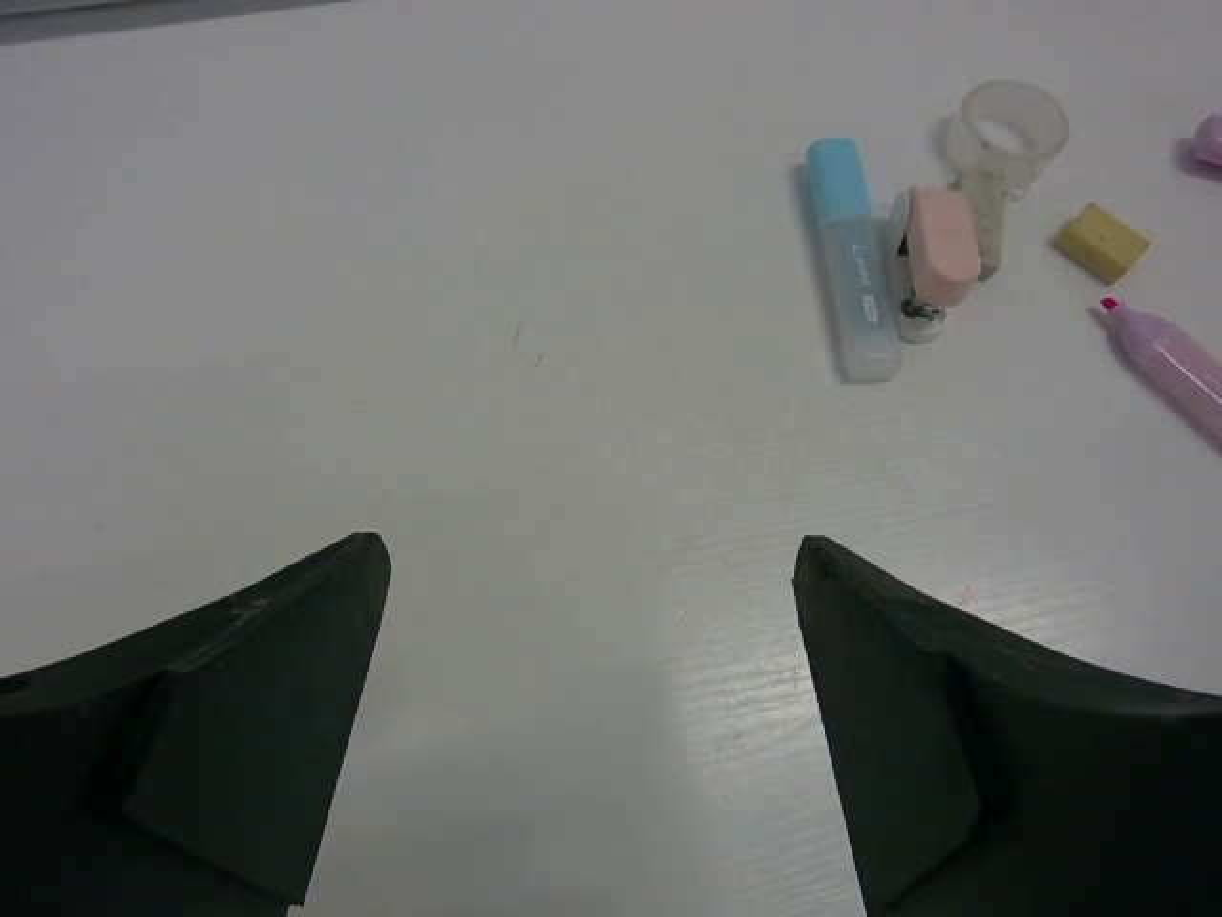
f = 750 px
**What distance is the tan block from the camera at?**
Close to 32.6 cm.

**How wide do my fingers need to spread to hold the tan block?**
Roughly 3.4 cm.

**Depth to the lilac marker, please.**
About 30.8 cm from the camera.

